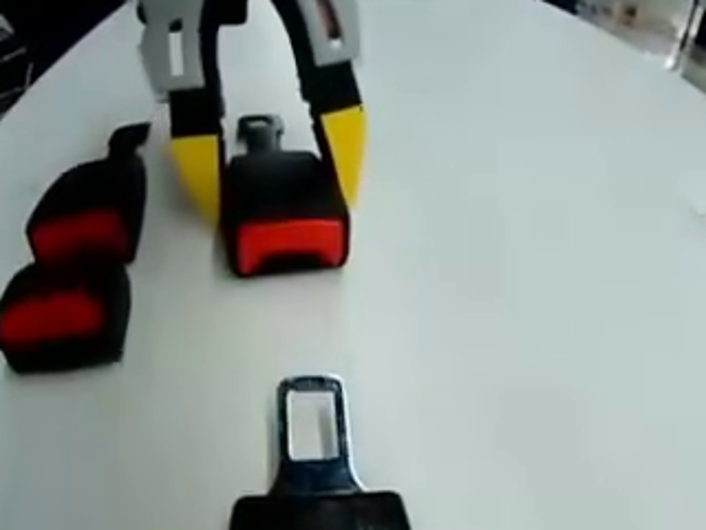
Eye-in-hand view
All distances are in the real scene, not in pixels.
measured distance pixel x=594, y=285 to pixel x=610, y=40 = 103 cm
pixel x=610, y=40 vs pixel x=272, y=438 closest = pixel x=272, y=438
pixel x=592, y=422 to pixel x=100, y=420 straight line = 19 cm
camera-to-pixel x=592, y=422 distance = 16 cm
